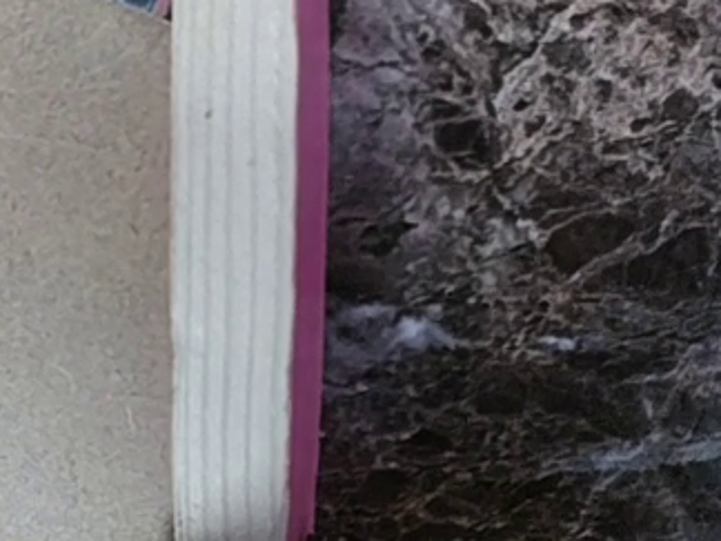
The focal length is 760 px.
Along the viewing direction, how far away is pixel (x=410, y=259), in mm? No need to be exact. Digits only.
99

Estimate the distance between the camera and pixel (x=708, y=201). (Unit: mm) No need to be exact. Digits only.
93

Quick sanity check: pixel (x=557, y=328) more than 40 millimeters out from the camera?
yes

